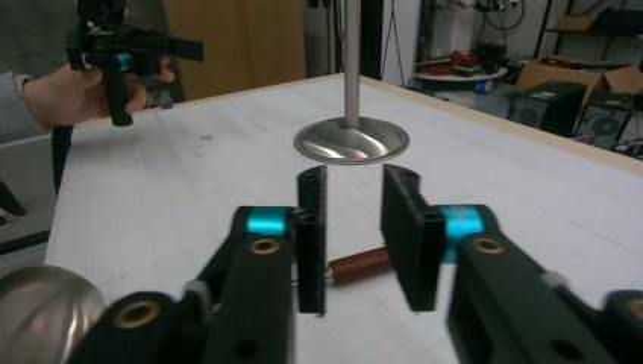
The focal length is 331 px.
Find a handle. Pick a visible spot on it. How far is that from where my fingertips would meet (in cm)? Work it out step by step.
Where the fingertips would meet: at (347, 200), depth ≈ 11.2 cm
Handle: at (361, 266), depth ≈ 21.4 cm
Ahead = object depth - fingertip depth = 21.4 - 11.2 = 10.2 cm
Right of the fingertips ≈ 1.7 cm
Down from the fingertips ≈ 4.8 cm
Straight-line distance = √(ahead² + right² + down²) = √(10.2² + 1.7² + 4.8²) = 11.4 cm
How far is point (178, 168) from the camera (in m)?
0.38
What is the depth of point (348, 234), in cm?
26.4
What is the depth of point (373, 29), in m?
1.37
